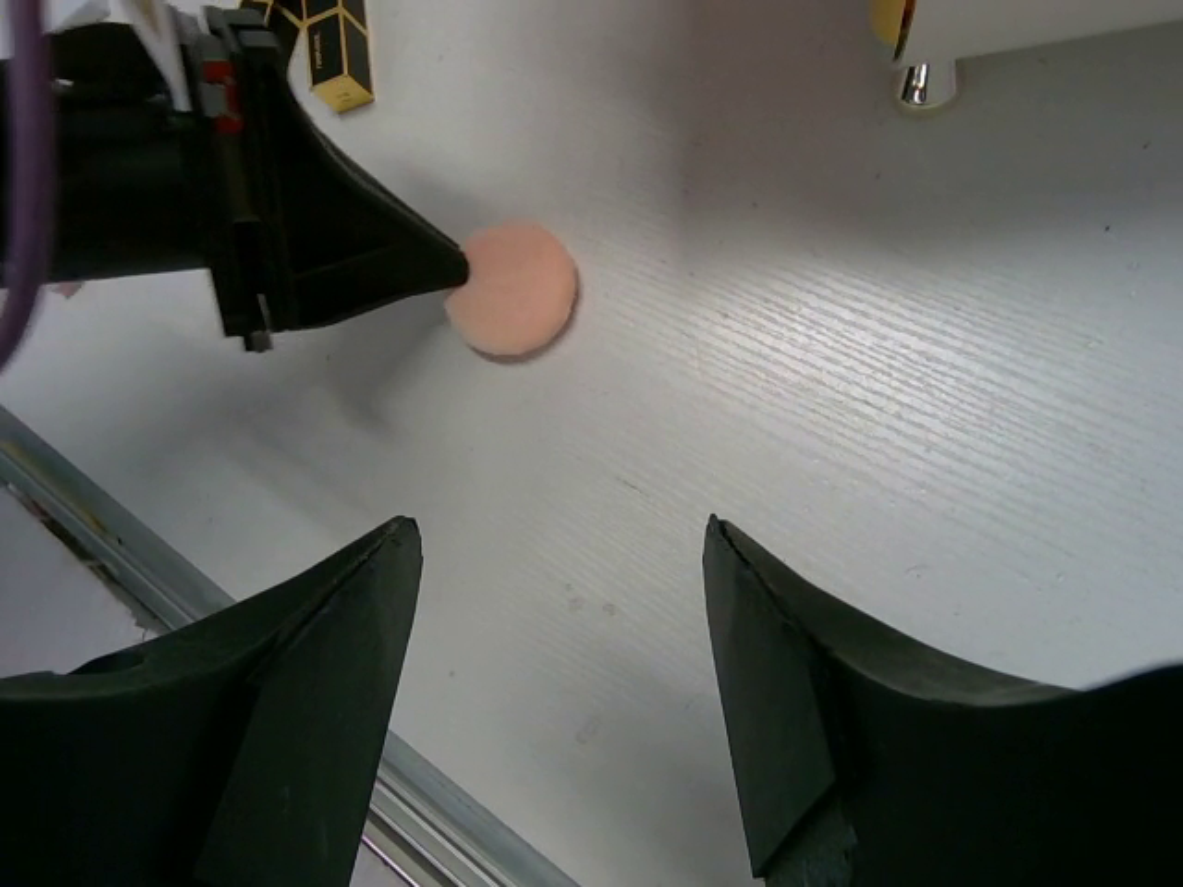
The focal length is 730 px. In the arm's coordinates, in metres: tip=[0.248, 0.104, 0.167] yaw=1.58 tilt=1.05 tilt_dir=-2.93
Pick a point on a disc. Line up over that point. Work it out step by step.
Disc: at (520, 291)
Where the gripper would land: (701, 541)
Error right in the picture: about -0.075 m
Error up in the picture: about 0.109 m
Picture right, in the arm's axes = (cos(yaw), sin(yaw)) = (cos(1.58), sin(1.58)) = (-0.009, 1.000)
Picture up, in the arm's axes = (-sin(yaw), cos(yaw)) = (-1.000, -0.009)
Move = error right * picture right + error up * picture up = -0.075 * (-0.009, 1.000) + 0.109 * (-1.000, -0.009) = (-0.108, -0.076) m
New position = tip + move = (0.248, 0.104) + (-0.108, -0.076) = (0.140, 0.028) m
Distance to move = sqrt((-0.108)^2 + (-0.076)^2) = 0.132 m
Lined up before the move (within 0.02 m)? 0.132 >= 0.02, so no
